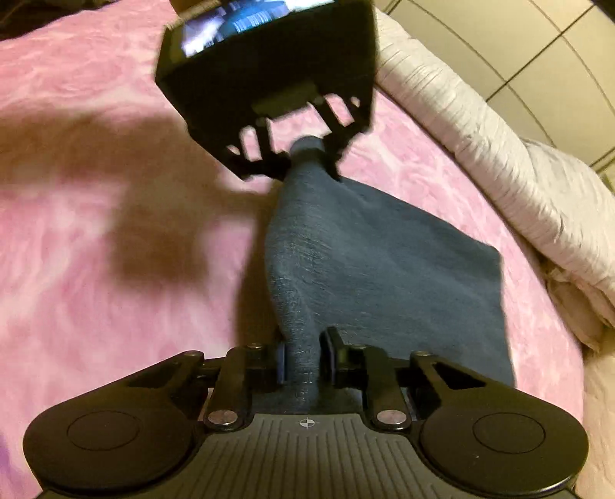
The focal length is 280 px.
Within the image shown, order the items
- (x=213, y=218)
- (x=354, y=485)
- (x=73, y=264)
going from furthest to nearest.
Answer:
(x=213, y=218) > (x=73, y=264) > (x=354, y=485)

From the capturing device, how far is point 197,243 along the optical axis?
161mm

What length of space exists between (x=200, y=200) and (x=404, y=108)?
478mm

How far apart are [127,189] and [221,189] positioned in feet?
0.21

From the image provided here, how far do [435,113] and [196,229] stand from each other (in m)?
0.51

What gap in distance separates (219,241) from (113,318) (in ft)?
0.26

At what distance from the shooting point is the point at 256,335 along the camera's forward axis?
0.15 metres

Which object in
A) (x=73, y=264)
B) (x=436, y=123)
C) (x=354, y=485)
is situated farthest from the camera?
(x=436, y=123)

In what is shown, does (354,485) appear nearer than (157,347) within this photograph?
Yes

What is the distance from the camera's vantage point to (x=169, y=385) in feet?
0.22

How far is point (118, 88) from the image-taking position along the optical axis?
0.18 m

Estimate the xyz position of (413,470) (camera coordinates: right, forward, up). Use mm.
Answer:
(21, 39, -37)

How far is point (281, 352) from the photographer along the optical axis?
100 mm

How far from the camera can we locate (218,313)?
0.15 metres

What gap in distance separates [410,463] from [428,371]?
0.04 metres

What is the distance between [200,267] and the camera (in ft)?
0.51

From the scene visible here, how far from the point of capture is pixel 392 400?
0.06 m

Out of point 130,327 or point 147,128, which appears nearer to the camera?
point 130,327

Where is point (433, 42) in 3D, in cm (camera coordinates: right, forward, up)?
(80.6, 119.7, 134.4)

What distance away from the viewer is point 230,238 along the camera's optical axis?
173 millimetres

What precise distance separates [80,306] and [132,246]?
0.05 m

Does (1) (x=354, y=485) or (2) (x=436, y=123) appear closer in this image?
(1) (x=354, y=485)

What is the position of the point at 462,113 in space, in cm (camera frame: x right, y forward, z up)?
(32.3, 44.5, 30.1)
